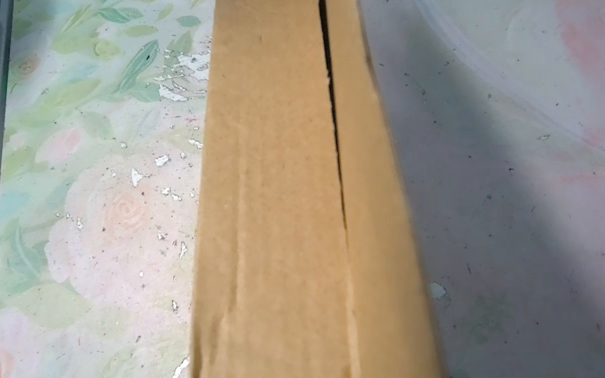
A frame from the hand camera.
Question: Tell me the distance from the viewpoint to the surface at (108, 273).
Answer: 235 millimetres.

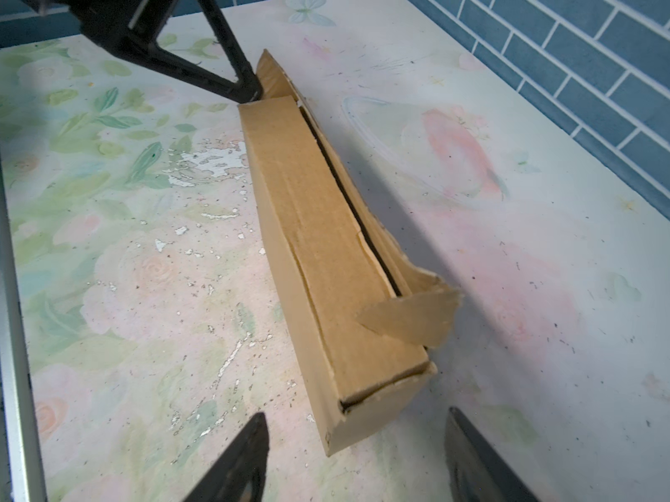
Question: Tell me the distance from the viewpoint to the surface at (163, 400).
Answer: 242 millimetres.

